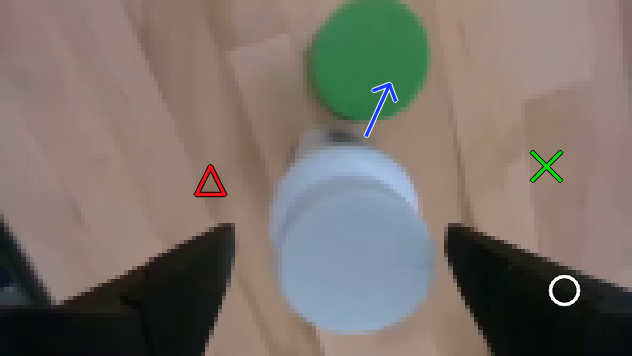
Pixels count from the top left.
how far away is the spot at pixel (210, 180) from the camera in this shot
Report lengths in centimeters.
22.7 centimetres

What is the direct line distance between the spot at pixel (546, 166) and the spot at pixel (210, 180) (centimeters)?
23.7 centimetres

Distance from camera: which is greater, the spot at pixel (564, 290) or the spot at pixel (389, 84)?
The spot at pixel (389, 84)

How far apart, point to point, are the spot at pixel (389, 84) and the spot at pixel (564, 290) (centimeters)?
8.0 centimetres

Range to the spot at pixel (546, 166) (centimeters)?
22.5 centimetres

